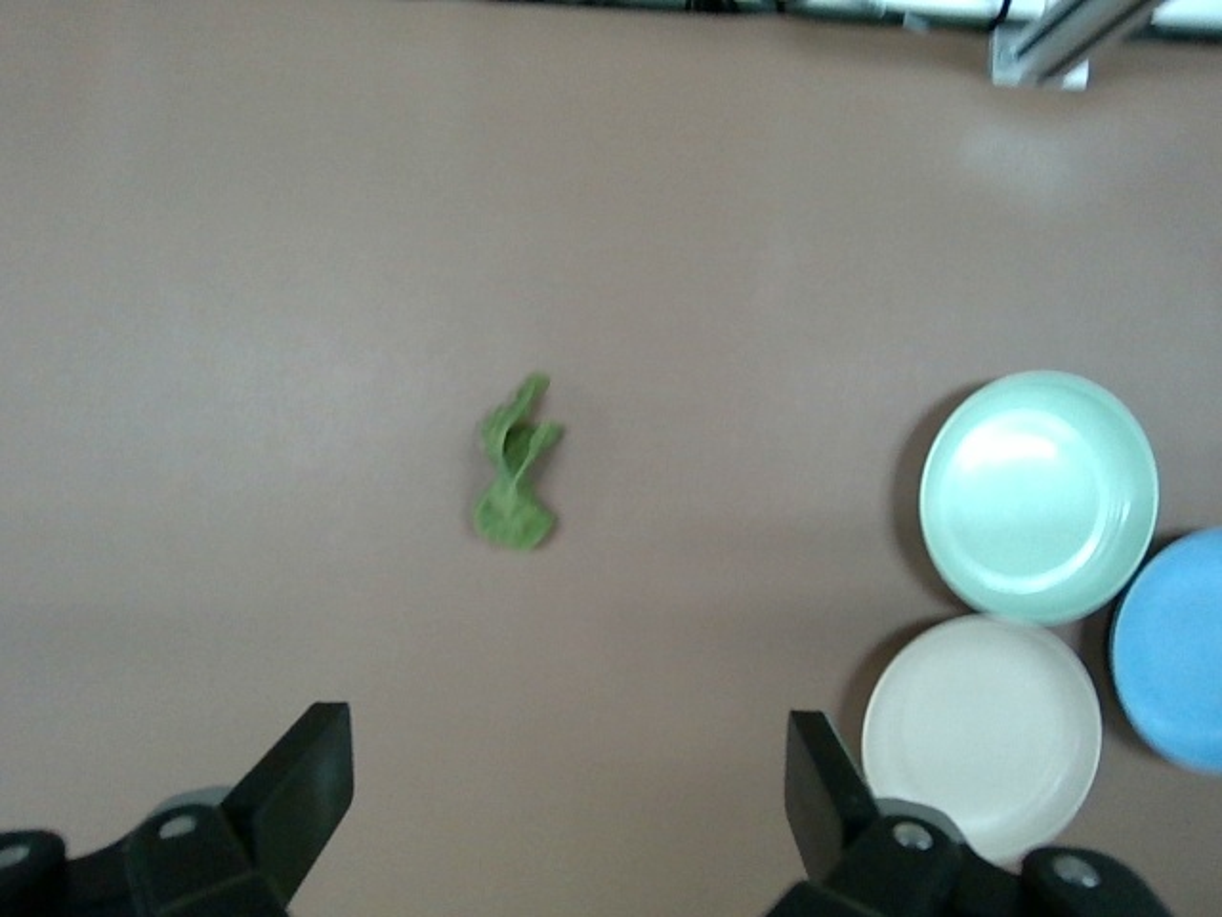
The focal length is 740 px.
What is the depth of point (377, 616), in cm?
58.1
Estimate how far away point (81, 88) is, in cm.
55.8
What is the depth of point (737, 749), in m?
0.601
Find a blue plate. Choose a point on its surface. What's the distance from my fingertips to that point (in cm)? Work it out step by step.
Where the fingertips would meet: at (570, 746), depth ~ 16.4 cm
Blue plate: at (1182, 652), depth ~ 60.6 cm
Forward = object depth - fingertip depth = 60.6 - 16.4 = 44.2 cm
Right of the fingertips ~ 47.8 cm
Down from the fingertips ~ 9.1 cm
Distance = sqrt(forward**2 + right**2 + down**2) = sqrt(44.2**2 + 47.8**2 + 9.1**2) = 65.7 cm
